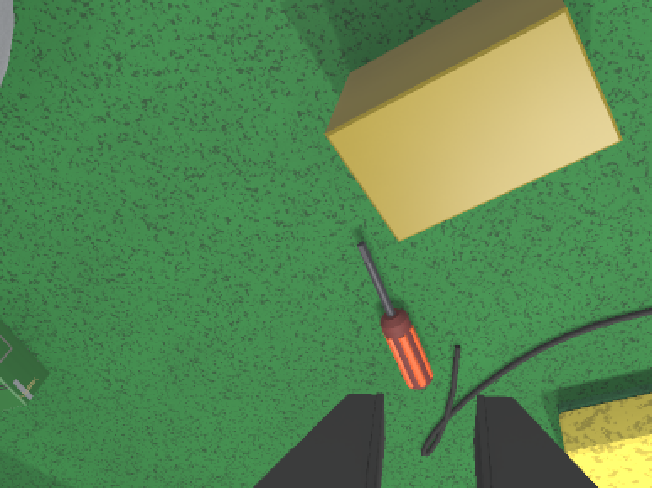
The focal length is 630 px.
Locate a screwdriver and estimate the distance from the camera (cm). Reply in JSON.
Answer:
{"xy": [400, 332], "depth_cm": 31.9}

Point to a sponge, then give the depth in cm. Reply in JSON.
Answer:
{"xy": [649, 461], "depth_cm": 31.4}

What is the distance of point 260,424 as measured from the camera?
15.64 inches

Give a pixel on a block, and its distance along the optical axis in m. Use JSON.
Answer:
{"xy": [472, 108], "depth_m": 0.197}

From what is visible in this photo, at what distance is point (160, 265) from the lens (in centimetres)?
33.9

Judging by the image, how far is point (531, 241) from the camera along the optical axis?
0.294 metres

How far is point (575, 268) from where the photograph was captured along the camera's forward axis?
298mm

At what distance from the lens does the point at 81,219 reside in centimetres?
33.1

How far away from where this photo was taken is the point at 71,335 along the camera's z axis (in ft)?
1.239

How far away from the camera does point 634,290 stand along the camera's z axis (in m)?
0.299

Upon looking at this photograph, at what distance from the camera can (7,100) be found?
30.1 cm
